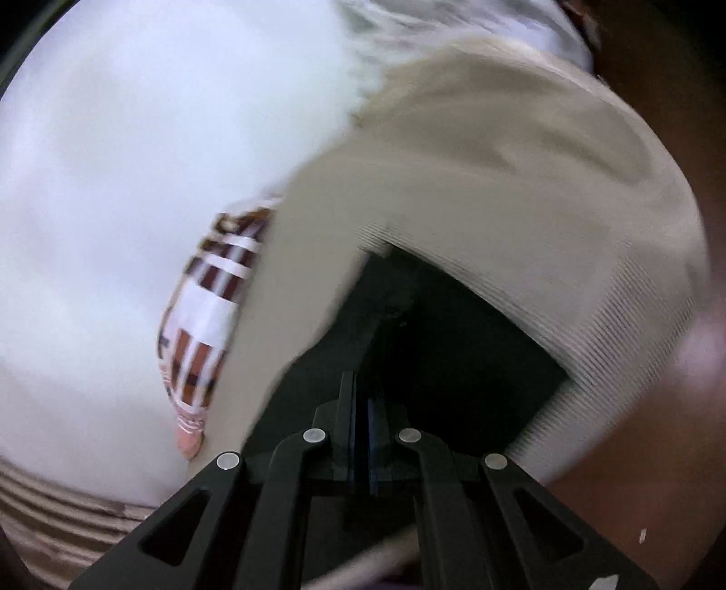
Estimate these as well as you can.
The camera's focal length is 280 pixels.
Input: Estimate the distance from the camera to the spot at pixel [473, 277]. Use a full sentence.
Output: From the viewpoint of this photo, the spot at pixel [473, 277] is 18.6 centimetres away.
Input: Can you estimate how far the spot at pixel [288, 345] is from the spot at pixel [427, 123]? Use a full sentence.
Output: Between the spot at pixel [427, 123] and the spot at pixel [288, 345], the distance is 35.0 centimetres.
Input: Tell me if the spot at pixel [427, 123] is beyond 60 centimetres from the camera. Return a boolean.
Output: False
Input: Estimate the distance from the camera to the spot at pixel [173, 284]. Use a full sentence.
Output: The image puts the spot at pixel [173, 284] at a depth of 60.8 centimetres.
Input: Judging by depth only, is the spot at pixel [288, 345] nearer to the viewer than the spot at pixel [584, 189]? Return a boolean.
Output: False
